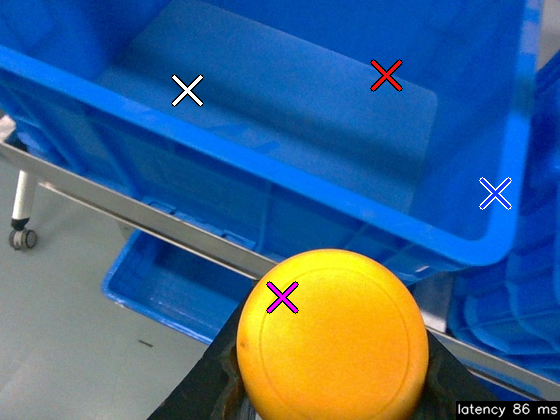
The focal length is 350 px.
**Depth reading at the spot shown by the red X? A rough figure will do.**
~464 millimetres

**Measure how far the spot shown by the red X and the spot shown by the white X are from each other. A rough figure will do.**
~260 millimetres

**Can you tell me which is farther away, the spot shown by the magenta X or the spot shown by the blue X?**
the spot shown by the blue X

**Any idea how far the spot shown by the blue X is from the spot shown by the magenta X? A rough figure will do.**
~198 millimetres

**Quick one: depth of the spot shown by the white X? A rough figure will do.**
~424 millimetres

